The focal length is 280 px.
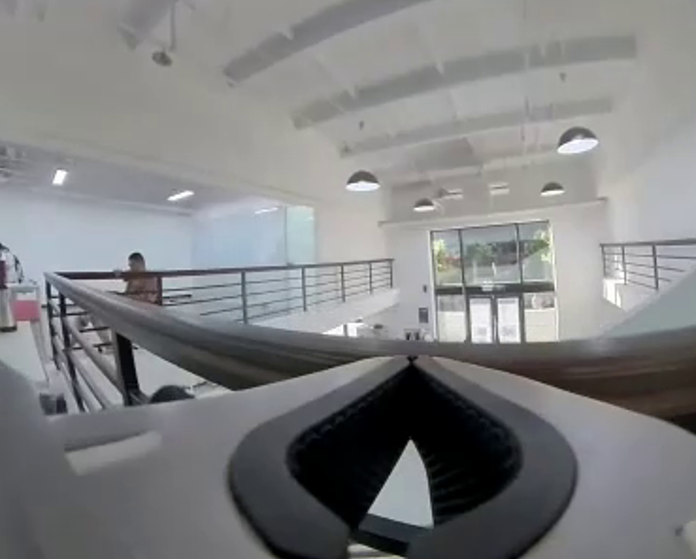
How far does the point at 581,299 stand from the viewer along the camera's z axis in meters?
4.904

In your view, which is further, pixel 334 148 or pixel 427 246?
pixel 427 246

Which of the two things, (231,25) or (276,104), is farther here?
(276,104)

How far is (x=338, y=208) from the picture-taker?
5.380m

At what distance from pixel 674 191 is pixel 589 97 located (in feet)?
5.922

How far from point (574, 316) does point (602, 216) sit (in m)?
2.291

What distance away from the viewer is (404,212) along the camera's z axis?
6.347 m

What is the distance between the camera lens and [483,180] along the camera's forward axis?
5.314 meters

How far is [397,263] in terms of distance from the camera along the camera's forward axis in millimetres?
6703

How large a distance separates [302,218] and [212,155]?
88.20 inches

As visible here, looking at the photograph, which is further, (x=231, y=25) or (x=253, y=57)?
(x=253, y=57)

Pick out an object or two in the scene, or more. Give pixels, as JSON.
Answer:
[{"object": "handrail", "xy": [666, 365]}]

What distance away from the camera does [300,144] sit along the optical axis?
4309 mm

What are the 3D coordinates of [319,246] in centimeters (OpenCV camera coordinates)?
(-49.8, -56.3, 504.1)

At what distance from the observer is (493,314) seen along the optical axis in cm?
606.5

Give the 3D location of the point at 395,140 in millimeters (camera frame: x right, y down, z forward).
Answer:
(723, -2304, 4372)

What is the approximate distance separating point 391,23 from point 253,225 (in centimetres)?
457.7

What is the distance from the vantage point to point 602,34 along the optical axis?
1.517 metres
